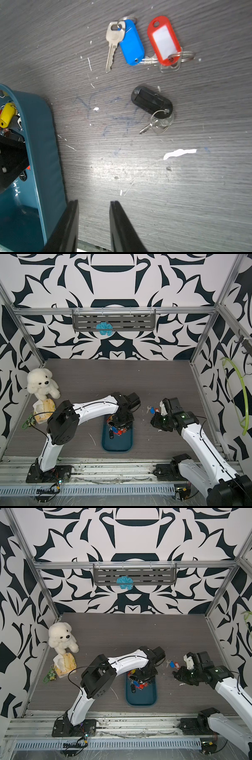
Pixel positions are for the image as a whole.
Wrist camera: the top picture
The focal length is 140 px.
Find the distance between the blue-tagged key near (131, 43) and the camera. (Unit: centimetres) No need to be exact. Tell me briefly.
=> Roughly 16 centimetres from the viewpoint.
I want to know how far the black-tagged key near (152, 102) is from the camera. (Unit: centimetres) No need to be exact. Tell me briefly.
=> 17 centimetres or so.
Which is closer to where the photo was taken from, the spot at (180, 222) or the spot at (229, 66)? Answer in a sentence.
=> Pretty sure it's the spot at (229, 66).
Estimate, in the real 3D scene, the distance from the blue-tagged key near (131, 43) to the red-tagged key near (164, 41). (Unit: centimetres) No need to be exact. Answer in a sentence.
=> My estimate is 3 centimetres.
Which one is more distant from the lens: the spot at (11, 84) or the red-tagged key near (164, 41)? Answer in a sentence.
=> The farther one is the spot at (11, 84).
Camera-to-spot at (72, 129) range in centimetres? No need to be exact. Answer in a sentence.
=> It's roughly 21 centimetres from the lens.
